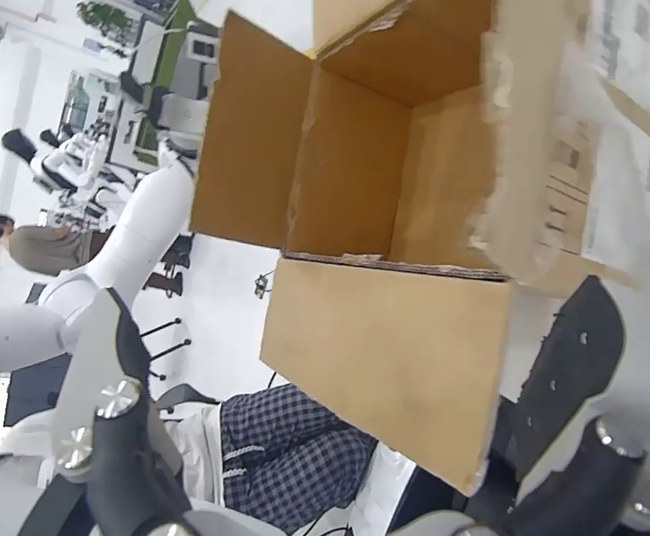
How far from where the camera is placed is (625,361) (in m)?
0.07

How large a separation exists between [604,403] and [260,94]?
17.45 inches

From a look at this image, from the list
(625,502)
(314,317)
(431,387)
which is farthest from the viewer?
(314,317)

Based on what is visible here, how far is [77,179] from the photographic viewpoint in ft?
9.78

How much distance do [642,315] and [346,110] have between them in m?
0.46

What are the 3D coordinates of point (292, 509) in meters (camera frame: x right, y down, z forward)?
(-0.077, 0.515, 0.887)

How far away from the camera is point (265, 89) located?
0.44m

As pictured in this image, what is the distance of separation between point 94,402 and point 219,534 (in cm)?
3.9

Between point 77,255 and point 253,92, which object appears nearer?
point 253,92

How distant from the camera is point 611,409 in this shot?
0.07 m

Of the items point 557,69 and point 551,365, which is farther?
point 557,69

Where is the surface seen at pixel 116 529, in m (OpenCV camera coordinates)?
(-0.032, 0.040, 0.063)

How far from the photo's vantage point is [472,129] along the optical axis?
1.501 feet

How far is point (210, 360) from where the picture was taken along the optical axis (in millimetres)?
2764

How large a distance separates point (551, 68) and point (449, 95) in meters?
0.31

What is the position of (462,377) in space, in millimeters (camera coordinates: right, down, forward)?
(79, 64, 244)

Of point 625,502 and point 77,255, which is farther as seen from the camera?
point 77,255

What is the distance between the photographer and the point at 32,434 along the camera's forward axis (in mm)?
921

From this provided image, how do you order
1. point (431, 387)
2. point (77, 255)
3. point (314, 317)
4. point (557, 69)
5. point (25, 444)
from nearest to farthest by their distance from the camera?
point (557, 69), point (431, 387), point (314, 317), point (25, 444), point (77, 255)

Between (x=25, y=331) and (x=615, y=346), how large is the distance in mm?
686

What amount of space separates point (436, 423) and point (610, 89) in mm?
236

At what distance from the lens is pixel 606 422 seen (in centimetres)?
6.7

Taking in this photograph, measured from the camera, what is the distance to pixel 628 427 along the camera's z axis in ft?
0.22
